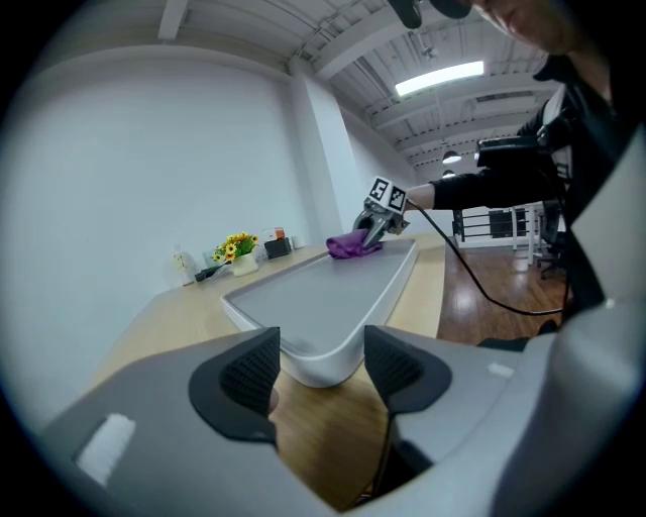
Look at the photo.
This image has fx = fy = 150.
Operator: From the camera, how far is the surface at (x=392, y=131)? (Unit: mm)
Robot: 3062mm
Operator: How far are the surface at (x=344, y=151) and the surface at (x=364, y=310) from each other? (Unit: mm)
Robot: 1632mm
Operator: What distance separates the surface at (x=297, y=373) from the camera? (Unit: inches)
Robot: 3.8in
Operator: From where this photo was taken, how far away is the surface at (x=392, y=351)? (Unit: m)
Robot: 0.063m
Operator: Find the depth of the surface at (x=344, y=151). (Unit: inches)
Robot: 52.6in
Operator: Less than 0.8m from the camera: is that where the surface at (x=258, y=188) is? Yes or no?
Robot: no
